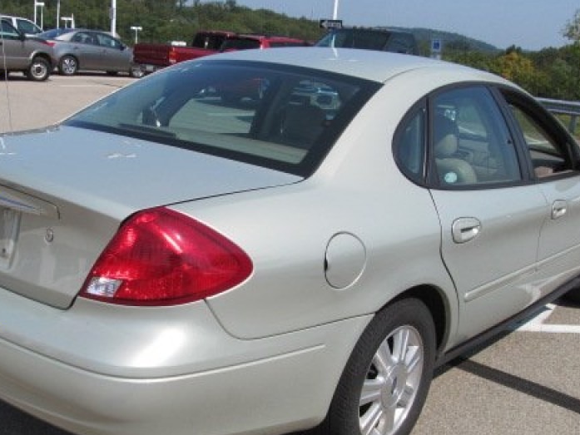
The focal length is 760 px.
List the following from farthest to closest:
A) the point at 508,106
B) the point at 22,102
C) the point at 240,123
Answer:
1. the point at 22,102
2. the point at 508,106
3. the point at 240,123

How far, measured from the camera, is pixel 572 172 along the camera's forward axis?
4471 millimetres

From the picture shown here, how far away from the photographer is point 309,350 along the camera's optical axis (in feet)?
8.36

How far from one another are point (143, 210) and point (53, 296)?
0.42 meters

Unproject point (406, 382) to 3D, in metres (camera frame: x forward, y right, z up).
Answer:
(3.13, 0.47, -0.67)

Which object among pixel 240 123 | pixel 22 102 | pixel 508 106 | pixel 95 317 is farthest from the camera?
pixel 22 102

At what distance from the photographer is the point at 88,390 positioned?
2.21m

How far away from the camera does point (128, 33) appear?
62.6 metres

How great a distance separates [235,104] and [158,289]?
1423 mm

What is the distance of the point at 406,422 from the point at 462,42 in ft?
65.0

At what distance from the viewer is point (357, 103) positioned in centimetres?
311

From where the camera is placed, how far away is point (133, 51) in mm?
24499

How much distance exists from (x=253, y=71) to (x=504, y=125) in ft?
4.37

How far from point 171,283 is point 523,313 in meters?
2.50

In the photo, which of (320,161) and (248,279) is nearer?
(248,279)

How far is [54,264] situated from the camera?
2.41 meters

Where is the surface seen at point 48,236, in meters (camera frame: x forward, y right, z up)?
(2.44, -0.79, -0.06)

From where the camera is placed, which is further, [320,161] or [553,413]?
[553,413]

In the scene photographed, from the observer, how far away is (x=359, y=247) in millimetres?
2676

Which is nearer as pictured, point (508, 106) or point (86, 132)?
point (86, 132)

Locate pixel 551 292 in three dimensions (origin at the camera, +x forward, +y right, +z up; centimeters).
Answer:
(447, 150, -43)

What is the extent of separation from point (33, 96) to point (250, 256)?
15821mm

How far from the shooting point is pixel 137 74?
26.8 meters
